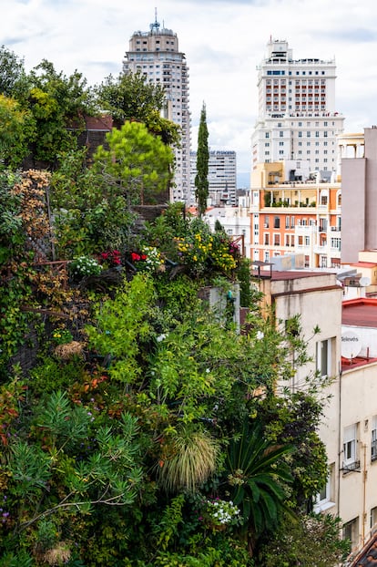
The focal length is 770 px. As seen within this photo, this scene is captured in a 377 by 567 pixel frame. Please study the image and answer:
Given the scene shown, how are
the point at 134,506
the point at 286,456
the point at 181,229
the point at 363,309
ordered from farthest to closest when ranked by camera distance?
the point at 363,309, the point at 181,229, the point at 286,456, the point at 134,506

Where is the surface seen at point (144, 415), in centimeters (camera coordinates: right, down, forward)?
(-57, 169, 984)

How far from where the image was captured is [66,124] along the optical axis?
739 inches

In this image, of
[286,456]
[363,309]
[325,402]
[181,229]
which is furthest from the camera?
[363,309]

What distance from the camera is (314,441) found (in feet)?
42.7

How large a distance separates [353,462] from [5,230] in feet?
42.8

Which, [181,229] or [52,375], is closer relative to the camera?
[52,375]

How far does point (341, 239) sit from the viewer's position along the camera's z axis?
260ft

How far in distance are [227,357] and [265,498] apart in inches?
80.3

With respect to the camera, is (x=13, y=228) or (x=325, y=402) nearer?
(x=13, y=228)

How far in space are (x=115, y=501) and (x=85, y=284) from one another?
3.99m

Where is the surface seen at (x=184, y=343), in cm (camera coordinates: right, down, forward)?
(-6, 86, 1102)

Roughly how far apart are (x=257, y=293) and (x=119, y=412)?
6.64m

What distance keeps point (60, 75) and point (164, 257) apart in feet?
27.5

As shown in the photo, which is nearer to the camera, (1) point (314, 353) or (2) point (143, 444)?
(2) point (143, 444)

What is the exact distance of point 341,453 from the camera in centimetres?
1931

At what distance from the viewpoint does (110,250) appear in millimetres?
12367

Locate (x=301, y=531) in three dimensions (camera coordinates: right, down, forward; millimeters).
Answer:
(1650, 3611, 11141)

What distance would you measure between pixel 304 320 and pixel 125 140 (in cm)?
603

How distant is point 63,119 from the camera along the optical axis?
1850cm

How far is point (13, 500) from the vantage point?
8.06m

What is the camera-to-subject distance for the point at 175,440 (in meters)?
9.89

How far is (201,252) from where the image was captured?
1345cm
